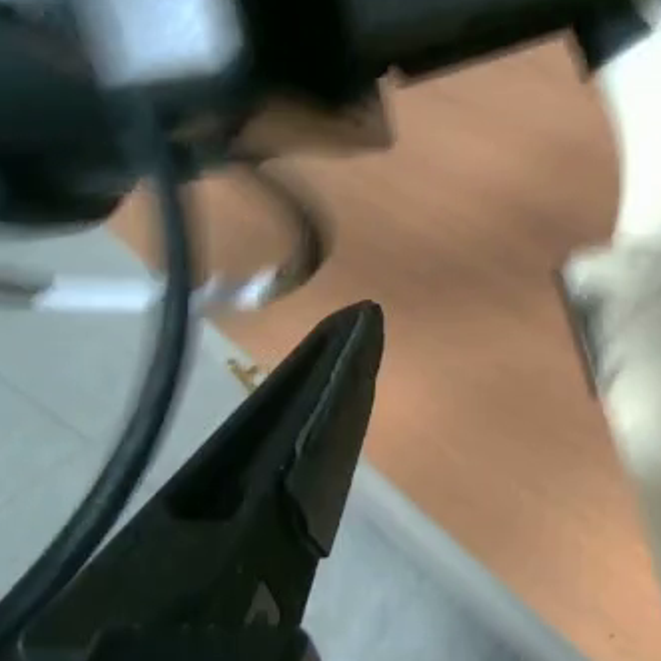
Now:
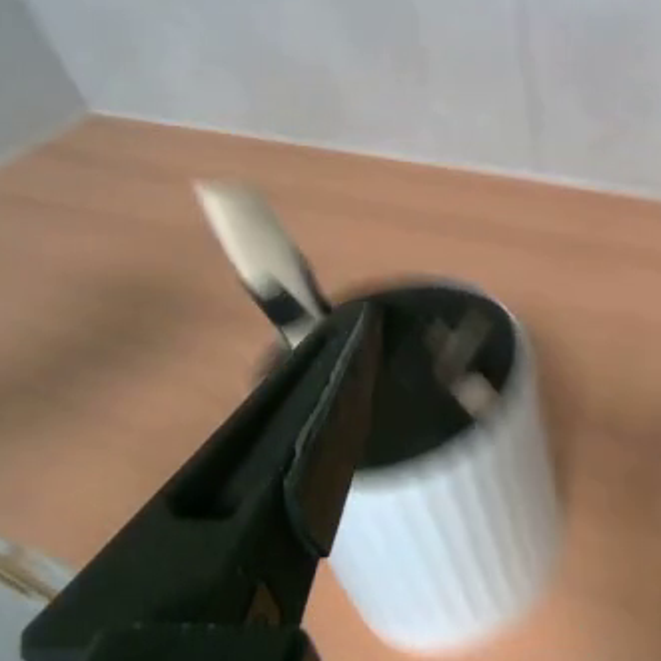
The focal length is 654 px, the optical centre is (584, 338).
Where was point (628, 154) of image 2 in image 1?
out of view
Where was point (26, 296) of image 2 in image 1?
[347, 154]
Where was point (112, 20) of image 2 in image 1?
out of view
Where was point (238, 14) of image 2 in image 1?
out of view
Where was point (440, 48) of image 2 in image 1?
out of view
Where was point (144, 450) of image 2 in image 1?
[455, 358]
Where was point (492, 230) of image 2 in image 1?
out of view
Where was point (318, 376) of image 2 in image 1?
on the gripper
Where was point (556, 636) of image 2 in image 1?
out of view
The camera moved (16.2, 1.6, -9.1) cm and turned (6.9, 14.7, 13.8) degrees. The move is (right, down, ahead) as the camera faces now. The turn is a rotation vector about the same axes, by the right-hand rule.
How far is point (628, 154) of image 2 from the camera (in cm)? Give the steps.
In image 1: out of view, so can't triangulate
Estimated depth ≈ 72.2 cm
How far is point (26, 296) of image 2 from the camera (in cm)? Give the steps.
In image 1: (347, 154)
Lens distortion: too large to triangulate
Estimated depth ≈ 71.5 cm
